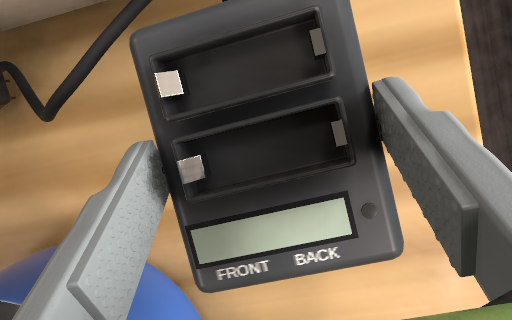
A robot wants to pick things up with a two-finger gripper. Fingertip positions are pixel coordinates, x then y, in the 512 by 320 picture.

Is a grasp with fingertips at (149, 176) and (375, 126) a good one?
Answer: No

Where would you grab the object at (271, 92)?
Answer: [[136, 101], [357, 25]]

